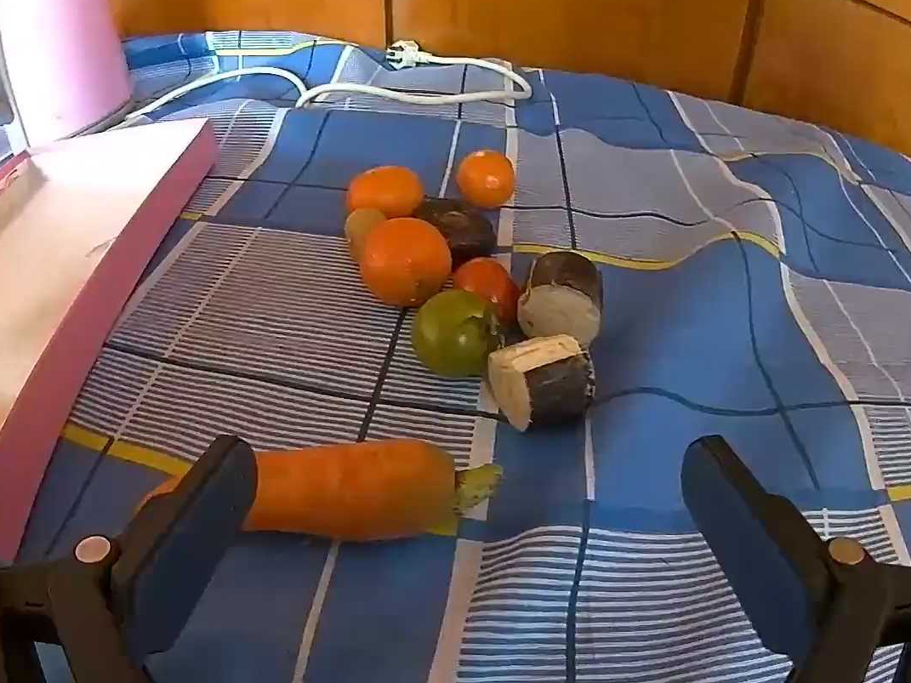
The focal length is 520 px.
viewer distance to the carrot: 13.4 centimeters.
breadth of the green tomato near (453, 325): 3.2 centimeters.
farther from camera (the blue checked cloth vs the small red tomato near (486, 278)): The blue checked cloth.
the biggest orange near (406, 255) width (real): 4.0 centimeters.
